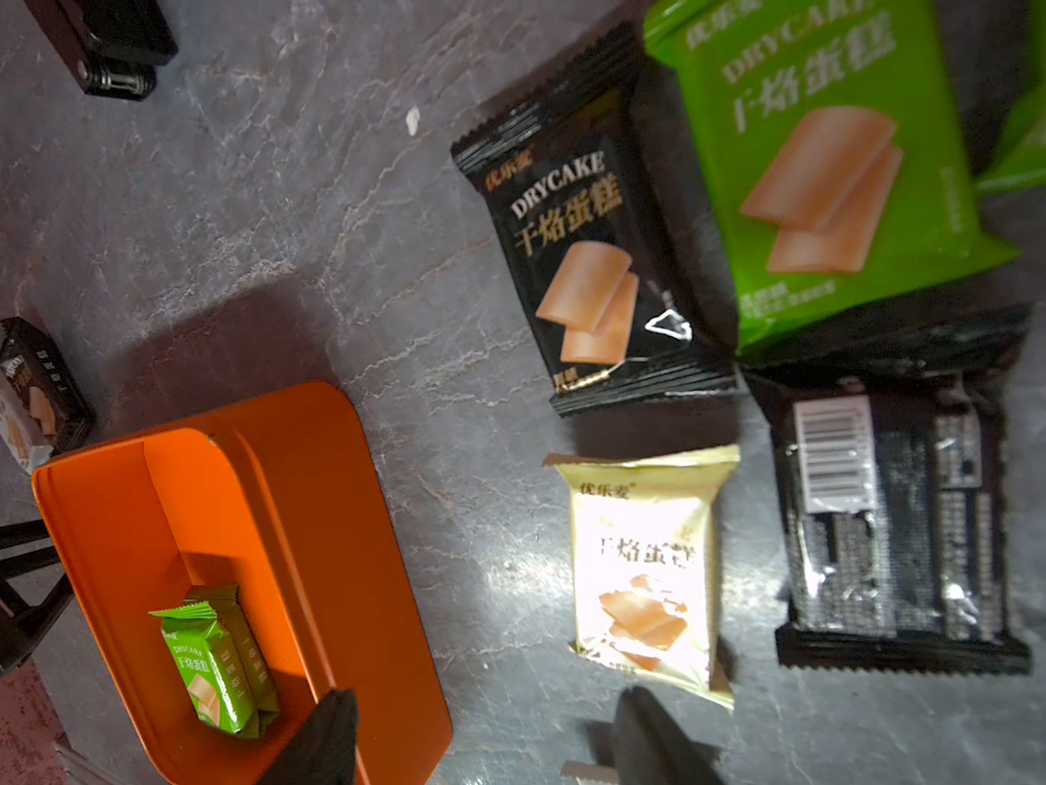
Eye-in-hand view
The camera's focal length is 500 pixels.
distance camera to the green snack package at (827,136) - 0.11 meters.
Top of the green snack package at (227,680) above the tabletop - 0.03 meters.
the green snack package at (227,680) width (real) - 0.05 meters.
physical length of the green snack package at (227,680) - 0.09 meters.
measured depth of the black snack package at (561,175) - 0.13 meters.
